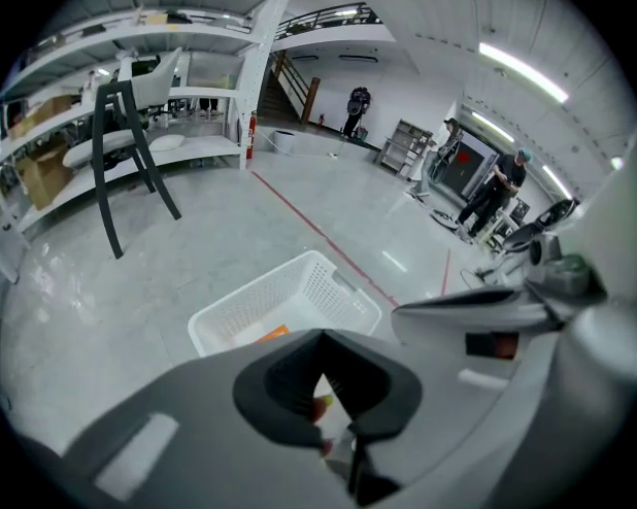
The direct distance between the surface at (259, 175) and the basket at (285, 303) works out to 107.2 cm.
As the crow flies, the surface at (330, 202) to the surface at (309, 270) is 80.6 cm.
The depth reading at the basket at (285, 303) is 50.6 cm.
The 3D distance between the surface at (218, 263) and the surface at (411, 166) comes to 387.5 cm.
